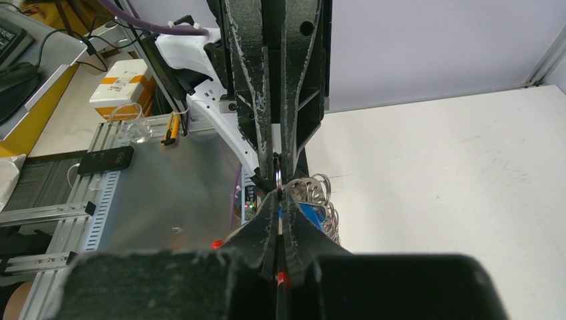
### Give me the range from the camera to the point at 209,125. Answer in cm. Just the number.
82.6

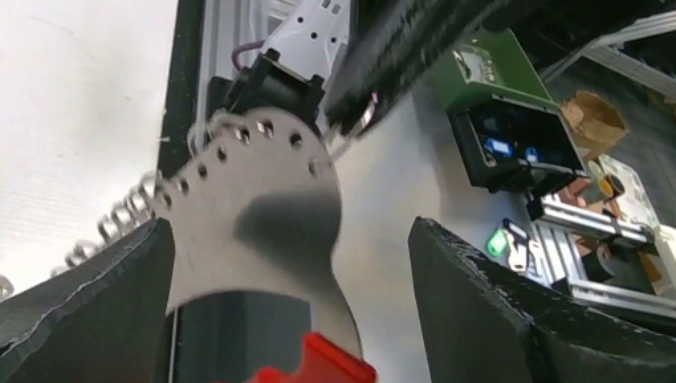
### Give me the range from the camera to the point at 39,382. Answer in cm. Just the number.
7.1

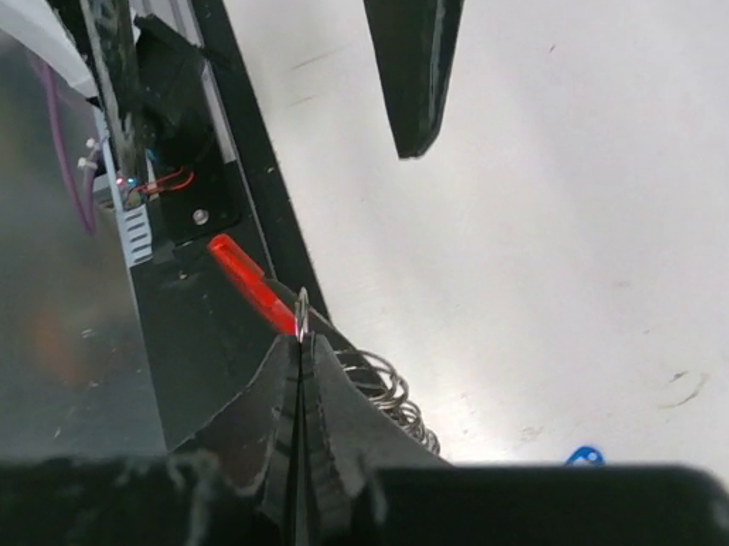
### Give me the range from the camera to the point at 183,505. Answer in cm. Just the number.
3.1

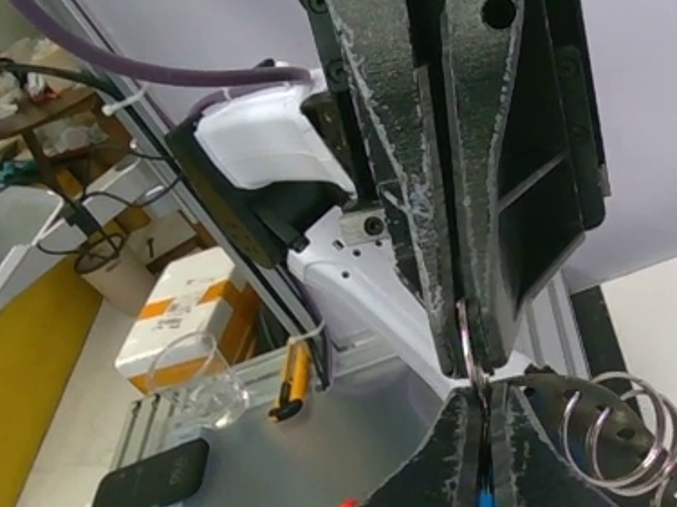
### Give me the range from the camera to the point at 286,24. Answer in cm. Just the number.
70.9

